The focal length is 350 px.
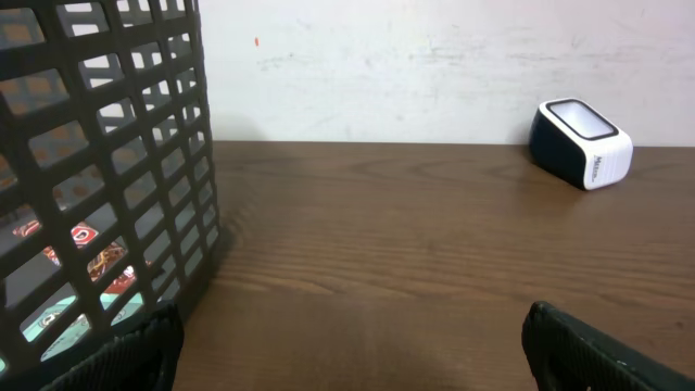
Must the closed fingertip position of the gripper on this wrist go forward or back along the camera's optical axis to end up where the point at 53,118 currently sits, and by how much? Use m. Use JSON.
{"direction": "forward", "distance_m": 0.055}

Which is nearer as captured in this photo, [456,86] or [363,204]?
[363,204]

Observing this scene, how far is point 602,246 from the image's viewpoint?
36.9 cm

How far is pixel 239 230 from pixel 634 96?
0.618 m

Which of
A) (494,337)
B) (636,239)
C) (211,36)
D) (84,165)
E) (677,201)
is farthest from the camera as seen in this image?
(211,36)

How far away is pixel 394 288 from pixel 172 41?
263 millimetres

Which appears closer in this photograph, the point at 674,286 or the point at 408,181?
the point at 674,286

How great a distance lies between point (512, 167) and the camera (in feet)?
1.716

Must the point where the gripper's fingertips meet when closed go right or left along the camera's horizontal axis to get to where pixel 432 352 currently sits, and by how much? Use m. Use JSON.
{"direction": "right", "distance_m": 0.064}

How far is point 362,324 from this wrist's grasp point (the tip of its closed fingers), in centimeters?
21.1

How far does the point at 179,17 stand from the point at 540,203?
1.402 feet

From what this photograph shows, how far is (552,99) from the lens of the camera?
0.555m

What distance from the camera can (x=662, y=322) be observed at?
0.288 metres

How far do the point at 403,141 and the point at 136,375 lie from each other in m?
0.568

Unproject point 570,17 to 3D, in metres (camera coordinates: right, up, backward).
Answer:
(0.313, 0.254, -0.497)

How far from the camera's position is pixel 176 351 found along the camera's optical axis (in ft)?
0.321

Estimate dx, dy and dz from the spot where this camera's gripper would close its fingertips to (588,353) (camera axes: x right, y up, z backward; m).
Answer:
(0.049, 0.002, 0.025)

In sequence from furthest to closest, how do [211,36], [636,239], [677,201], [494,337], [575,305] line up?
[211,36] → [677,201] → [636,239] → [575,305] → [494,337]

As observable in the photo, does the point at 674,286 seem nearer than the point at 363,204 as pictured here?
Yes

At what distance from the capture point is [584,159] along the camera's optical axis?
443 millimetres

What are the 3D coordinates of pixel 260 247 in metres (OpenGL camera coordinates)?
(-0.097, -0.055, -0.379)

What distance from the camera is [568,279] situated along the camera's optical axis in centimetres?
33.1

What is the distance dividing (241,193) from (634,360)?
1.500 feet

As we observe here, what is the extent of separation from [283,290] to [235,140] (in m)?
0.398

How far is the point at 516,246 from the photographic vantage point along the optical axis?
37.3 centimetres

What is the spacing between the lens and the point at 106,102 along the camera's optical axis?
0.588 feet

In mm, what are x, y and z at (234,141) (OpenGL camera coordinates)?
(-208, 97, -631)
